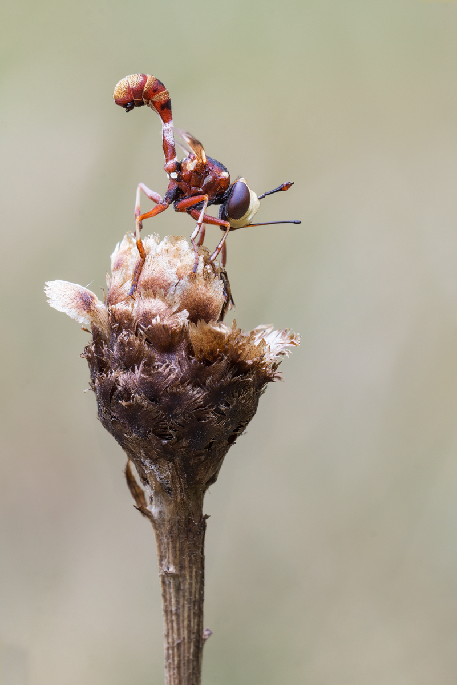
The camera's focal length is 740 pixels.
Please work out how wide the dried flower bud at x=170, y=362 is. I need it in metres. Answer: 0.011 metres, roughly.
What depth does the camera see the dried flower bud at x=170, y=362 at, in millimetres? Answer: 38 millimetres from the camera.
